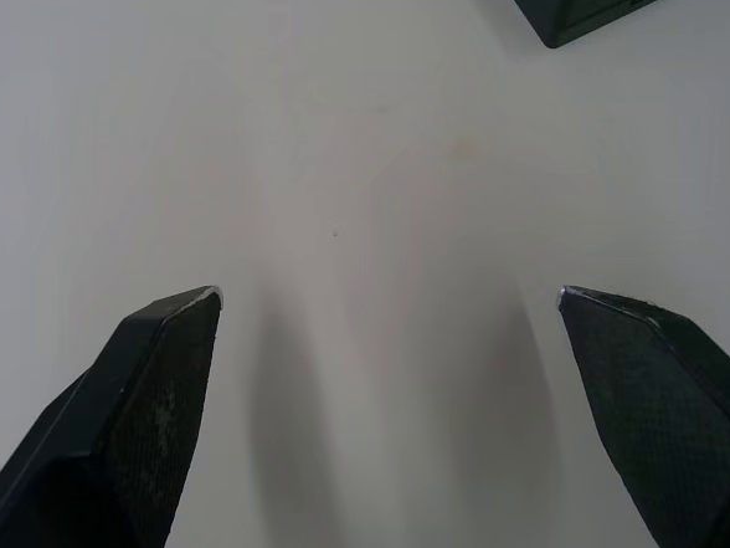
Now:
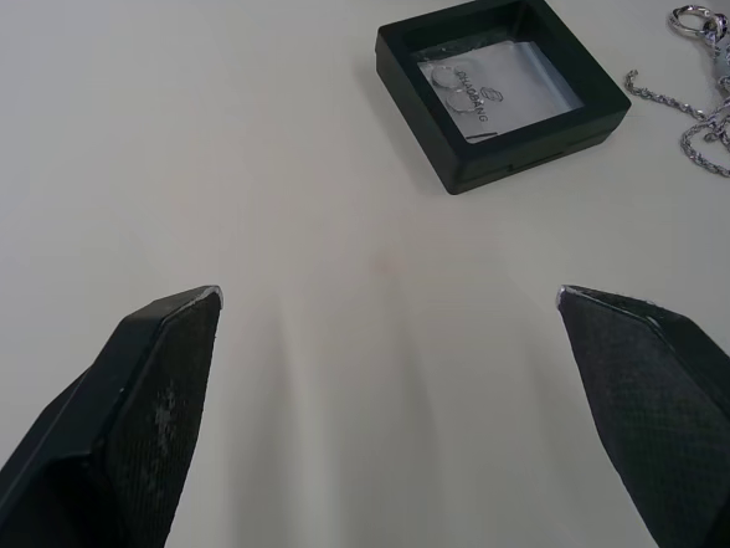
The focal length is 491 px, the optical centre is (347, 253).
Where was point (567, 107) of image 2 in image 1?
out of view
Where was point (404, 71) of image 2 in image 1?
out of view
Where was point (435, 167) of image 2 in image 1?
[528, 14]
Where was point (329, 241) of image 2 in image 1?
[400, 125]
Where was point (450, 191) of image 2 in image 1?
[549, 45]
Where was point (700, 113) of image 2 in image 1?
out of view
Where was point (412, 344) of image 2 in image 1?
[511, 241]
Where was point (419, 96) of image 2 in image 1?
out of view
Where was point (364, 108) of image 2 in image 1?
out of view
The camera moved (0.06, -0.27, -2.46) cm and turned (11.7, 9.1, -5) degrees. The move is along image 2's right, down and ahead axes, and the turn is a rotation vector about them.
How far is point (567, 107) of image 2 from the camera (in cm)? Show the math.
Match in image 1: out of view, so can't triangulate
Depth by eye: about 18.5 cm
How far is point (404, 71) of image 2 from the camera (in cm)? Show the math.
Match in image 1: out of view, so can't triangulate
Depth by eye: about 17.7 cm
